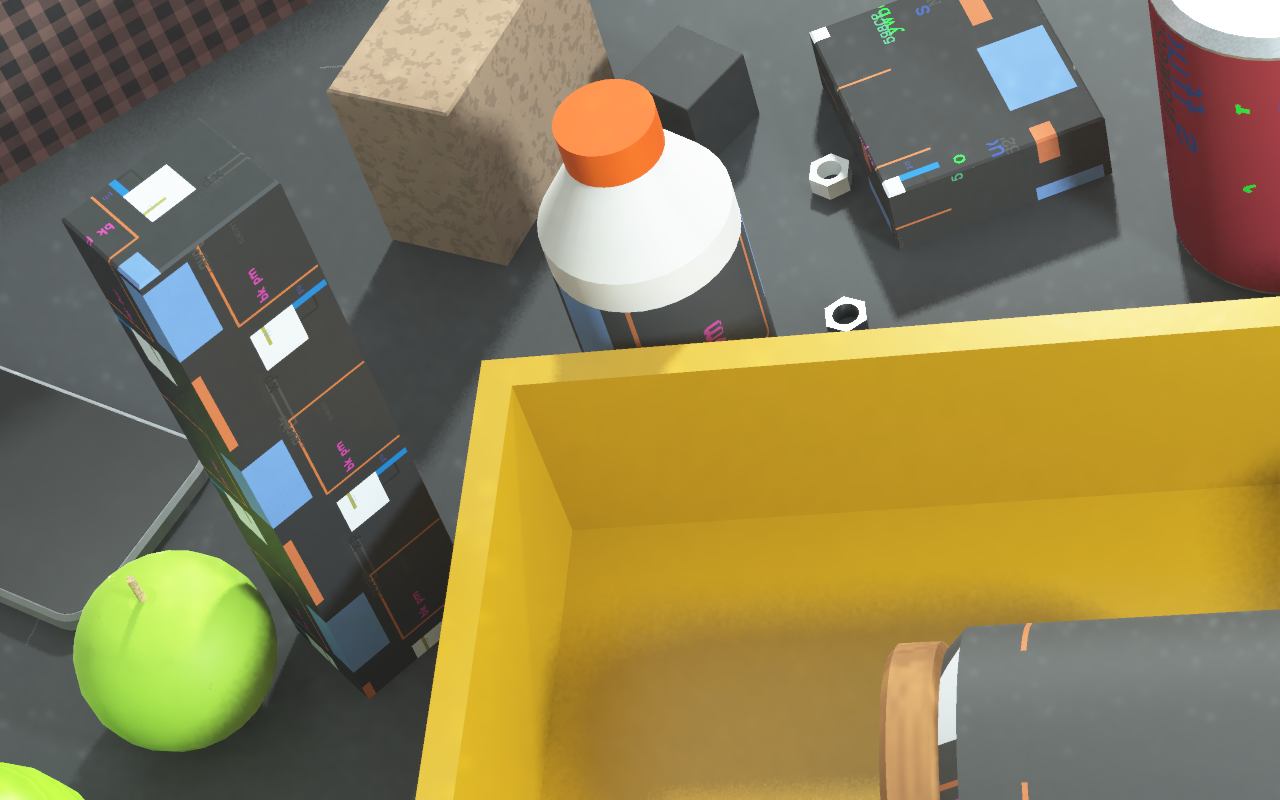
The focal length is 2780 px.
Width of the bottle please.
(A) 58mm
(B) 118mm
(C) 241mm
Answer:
A
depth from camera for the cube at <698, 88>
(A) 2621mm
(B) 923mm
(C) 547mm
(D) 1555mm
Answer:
B
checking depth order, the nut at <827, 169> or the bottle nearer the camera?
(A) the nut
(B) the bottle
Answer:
B
